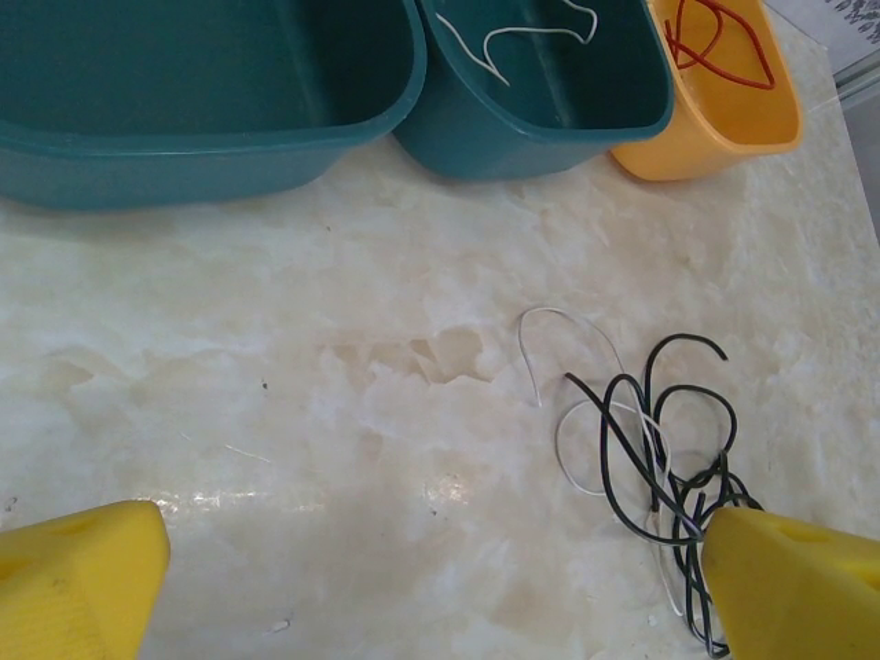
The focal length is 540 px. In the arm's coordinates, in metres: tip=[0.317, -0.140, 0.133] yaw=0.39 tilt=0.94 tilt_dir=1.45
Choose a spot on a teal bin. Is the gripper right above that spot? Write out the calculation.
Teal bin: pixel (579, 99)
Going straight down, the gripper lands at: (245, 522)
Offset right in the image ≈ 0.164 m
Offset up in the image ≈ 0.244 m
Image right, in the arm's axes = (cos(yaw), sin(yaw)) = (cos(0.39), sin(0.39)) = (0.925, 0.380)
Image up, in the arm's axes = (-sin(yaw), cos(yaw)) = (-0.380, 0.925)
Move = offset right × image right + offset up × image up = 0.164 × (0.925, 0.380) + 0.244 × (-0.380, 0.925) = (0.059, 0.288) m
Goal = tip + move = (0.317, -0.140) + (0.059, 0.288) = (0.376, 0.148) m
Distance to move = √(0.059² + 0.288²) = 0.294 m
Lined up (within 0.02 m)? 0.294 ≥ 0.02, so no
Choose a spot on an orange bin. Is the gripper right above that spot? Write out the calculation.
Orange bin: pixel (729, 123)
Going straight down, the gripper lands at: (245, 522)
Offset right in the image ≈ 0.323 m
Offset up in the image ≈ 0.292 m
Image right, in the arm's axes = (cos(yaw), sin(yaw)) = (cos(0.39), sin(0.39)) = (0.925, 0.380)
Image up, in the arm's axes = (-sin(yaw), cos(yaw)) = (-0.380, 0.925)
Move = offset right × image right + offset up × image up = 0.323 × (0.925, 0.380) + 0.292 × (-0.380, 0.925) = (0.188, 0.393) m
Goal = tip + move = (0.317, -0.140) + (0.188, 0.393) = (0.505, 0.253) m
Distance to move = √(0.188² + 0.393²) = 0.436 m
Lined up (within 0.02 m)? 0.436 ≥ 0.02, so no
